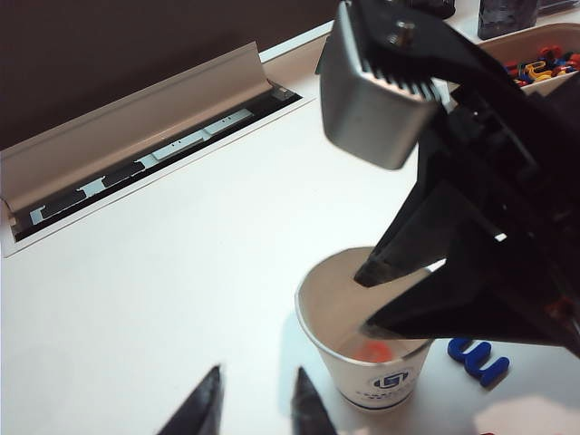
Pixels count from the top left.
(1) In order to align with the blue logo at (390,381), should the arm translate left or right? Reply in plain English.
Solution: Relative to the end effector, the blue logo at (390,381) falls on the right.
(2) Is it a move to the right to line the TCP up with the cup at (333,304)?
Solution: yes
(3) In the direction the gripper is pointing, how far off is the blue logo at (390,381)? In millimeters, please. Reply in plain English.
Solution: For the fingertips to be even with the blue logo at (390,381), the arm must advance 75 millimeters.
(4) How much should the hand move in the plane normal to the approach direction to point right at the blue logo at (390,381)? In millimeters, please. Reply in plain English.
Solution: To line the gripper up with the blue logo at (390,381) in its own frame, it should move 54 millimeters right and 90 millimeters down.
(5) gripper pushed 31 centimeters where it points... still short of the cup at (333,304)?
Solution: no
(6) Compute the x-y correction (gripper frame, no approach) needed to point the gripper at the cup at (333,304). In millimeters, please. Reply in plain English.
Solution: The in-plane displacement from the gripper axis to the cup at (333,304) amounts to 29 millimeters right and 88 millimeters down.
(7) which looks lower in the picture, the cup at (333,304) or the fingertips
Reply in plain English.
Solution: The fingertips are lower in the picture.
